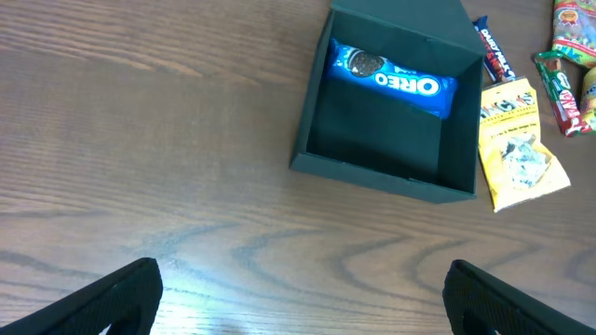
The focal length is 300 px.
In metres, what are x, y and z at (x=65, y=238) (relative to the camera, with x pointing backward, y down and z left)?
(-0.325, 0.077, 0.255)

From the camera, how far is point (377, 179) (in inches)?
13.10

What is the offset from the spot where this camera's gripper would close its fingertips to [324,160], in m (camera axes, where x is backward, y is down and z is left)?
(-0.212, -0.041, -0.026)

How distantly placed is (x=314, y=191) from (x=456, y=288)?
0.292 m

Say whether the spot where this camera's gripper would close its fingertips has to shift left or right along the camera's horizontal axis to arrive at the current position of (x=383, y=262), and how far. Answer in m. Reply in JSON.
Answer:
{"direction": "right", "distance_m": 0.104}

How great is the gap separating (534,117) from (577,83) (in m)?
0.161

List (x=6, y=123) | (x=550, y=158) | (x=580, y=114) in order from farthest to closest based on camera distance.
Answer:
(x=580, y=114)
(x=550, y=158)
(x=6, y=123)

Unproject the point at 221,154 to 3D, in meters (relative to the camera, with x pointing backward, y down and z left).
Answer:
(-0.369, -0.016, 0.096)

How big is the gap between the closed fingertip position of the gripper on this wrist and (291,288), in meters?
0.277

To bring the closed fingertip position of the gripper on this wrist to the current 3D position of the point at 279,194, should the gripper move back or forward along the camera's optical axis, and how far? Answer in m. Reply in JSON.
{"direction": "forward", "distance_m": 0.275}

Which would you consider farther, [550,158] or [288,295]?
[550,158]

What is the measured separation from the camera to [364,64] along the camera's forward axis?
38.0 cm

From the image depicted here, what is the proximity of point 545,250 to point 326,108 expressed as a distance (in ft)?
1.174

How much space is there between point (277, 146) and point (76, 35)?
0.934ft

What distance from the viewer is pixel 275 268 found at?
0.352 metres

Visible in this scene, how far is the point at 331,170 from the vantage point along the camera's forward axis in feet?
1.117

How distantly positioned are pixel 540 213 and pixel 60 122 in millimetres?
631

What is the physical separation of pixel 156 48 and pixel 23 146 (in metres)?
0.187

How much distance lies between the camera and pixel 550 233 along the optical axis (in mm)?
417

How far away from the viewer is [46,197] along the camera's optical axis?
1.082ft

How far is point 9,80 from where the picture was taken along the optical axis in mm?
349

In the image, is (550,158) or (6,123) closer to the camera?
(6,123)

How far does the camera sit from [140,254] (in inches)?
13.10

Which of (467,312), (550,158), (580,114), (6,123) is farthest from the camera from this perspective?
(580,114)

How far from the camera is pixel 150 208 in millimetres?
344

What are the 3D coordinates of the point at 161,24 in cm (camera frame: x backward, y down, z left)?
(-39.1, -18.7, 18.0)
